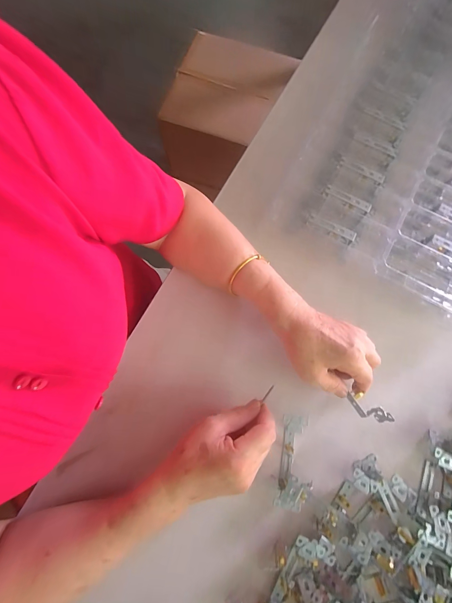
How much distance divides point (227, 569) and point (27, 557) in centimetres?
22.3

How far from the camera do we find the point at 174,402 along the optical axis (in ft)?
1.195

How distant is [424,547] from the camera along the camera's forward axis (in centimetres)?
32.1

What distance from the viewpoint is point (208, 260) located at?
0.361m

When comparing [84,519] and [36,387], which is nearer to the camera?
[36,387]

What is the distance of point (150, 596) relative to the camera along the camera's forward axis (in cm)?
32.6

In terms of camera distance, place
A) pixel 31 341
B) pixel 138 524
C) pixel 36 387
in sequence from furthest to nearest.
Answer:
pixel 138 524
pixel 36 387
pixel 31 341

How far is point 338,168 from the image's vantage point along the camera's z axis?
1.343ft

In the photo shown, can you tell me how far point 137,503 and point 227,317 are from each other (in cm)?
24.0

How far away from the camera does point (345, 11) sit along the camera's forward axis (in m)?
0.535

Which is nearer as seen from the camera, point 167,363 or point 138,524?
point 138,524

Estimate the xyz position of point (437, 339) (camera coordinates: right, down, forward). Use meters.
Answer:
(0.306, 0.055, 0.400)

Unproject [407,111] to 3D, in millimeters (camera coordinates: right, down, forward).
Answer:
(289, -303, 440)

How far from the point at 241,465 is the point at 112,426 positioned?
0.187 meters

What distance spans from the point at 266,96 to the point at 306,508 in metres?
0.997

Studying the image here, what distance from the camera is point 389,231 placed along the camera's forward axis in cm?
37.6

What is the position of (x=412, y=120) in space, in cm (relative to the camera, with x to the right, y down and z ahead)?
(29.5, -28.7, 43.6)

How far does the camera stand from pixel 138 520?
28.5cm

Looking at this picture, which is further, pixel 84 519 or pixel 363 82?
pixel 363 82

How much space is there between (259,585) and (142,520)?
17.5 centimetres

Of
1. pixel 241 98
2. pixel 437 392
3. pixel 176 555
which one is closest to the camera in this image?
pixel 176 555

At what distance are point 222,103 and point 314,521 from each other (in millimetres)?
1004

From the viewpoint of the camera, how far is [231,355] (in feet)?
1.292
